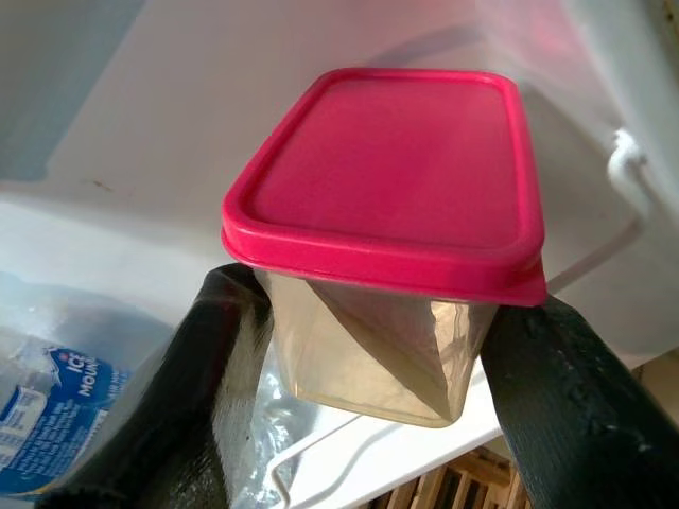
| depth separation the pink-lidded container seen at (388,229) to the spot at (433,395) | 31 millimeters. |
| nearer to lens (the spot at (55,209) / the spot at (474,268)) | The spot at (474,268). |
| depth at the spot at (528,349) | 72 millimeters. |
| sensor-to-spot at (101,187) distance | 147 millimeters. |
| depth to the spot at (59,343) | 202 millimeters. |
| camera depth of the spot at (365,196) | 79 millimeters. |
